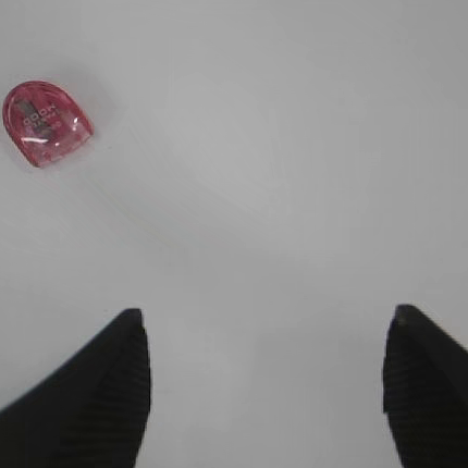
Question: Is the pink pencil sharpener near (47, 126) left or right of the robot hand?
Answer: left

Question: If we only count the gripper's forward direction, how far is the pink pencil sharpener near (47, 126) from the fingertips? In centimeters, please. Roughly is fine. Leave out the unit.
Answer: 18

